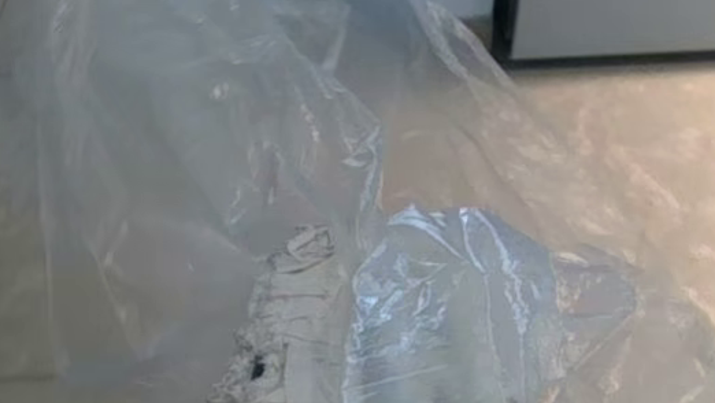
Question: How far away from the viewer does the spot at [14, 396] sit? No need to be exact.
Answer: About 0.9 m

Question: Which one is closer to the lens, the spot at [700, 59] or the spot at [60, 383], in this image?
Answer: The spot at [60, 383]

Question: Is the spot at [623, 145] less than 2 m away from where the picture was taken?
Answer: Yes

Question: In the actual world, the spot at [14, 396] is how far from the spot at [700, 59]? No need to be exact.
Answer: About 1.1 m

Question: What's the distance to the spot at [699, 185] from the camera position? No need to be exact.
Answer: About 1.2 m

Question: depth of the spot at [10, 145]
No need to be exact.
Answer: About 1.3 m

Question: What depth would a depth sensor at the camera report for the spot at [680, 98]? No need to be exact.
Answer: About 1.3 m

